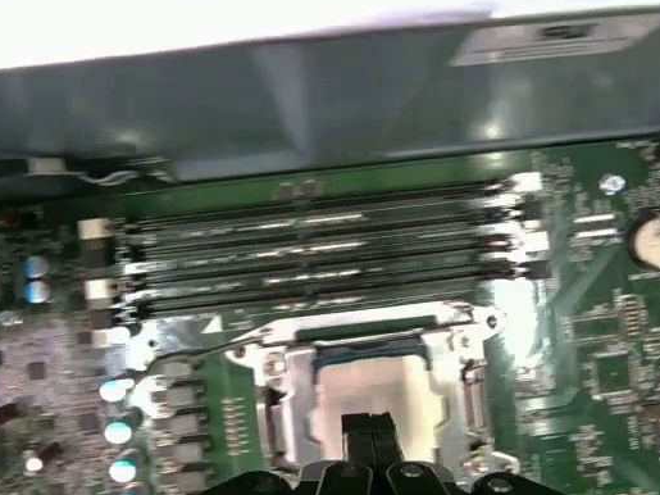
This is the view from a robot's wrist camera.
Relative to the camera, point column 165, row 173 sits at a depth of 180 millimeters.
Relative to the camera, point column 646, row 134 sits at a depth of 188 millimeters.
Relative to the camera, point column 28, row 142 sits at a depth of 121 millimeters.
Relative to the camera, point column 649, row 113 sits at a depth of 155 millimeters.
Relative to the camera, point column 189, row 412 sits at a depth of 186 millimeters.
